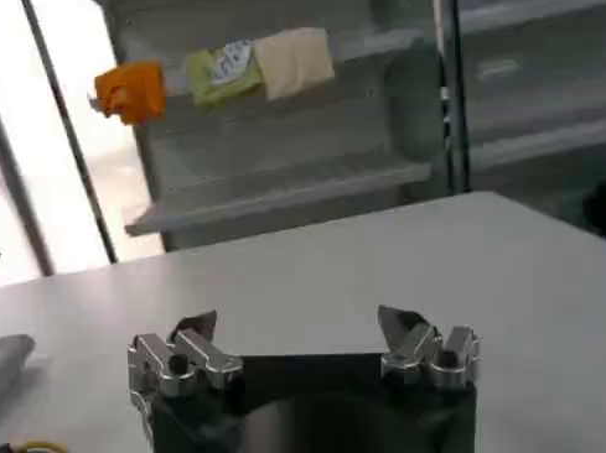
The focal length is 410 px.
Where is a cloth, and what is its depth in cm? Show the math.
Position in the image: (291, 53)
Edges: (262, 71), (328, 51)
Size in pixels = sqrt((328 - 262)**2 + (71 - 51)**2) = 69 px
Real size ~ 18.3 cm
Distance from the camera = focal length * real size / size in pixels = 410 * 18.3 / 69 = 108.7 cm
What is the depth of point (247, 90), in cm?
108.9
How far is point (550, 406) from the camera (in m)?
0.23
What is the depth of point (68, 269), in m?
1.90
